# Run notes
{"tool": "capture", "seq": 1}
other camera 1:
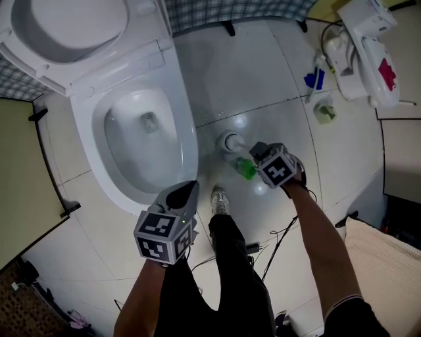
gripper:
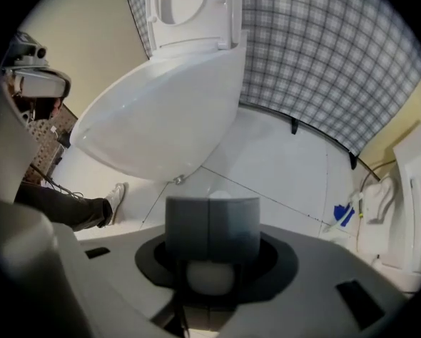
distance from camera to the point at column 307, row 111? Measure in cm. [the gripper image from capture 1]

46.1

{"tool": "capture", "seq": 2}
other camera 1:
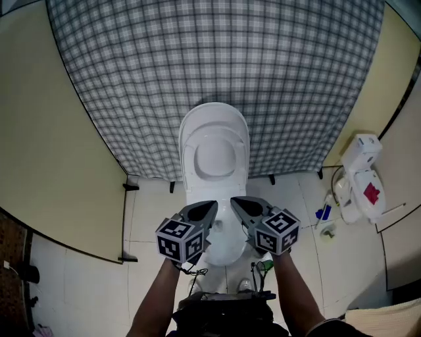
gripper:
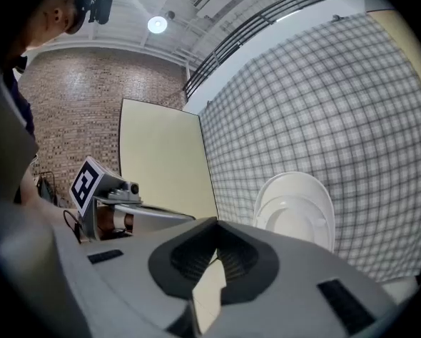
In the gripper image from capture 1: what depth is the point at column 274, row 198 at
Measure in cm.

44.3

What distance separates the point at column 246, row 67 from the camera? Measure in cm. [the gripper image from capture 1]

45.0

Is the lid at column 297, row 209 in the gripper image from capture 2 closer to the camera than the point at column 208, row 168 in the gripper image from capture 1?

Yes

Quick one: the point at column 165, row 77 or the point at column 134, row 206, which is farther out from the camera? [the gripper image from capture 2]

point at column 165, row 77

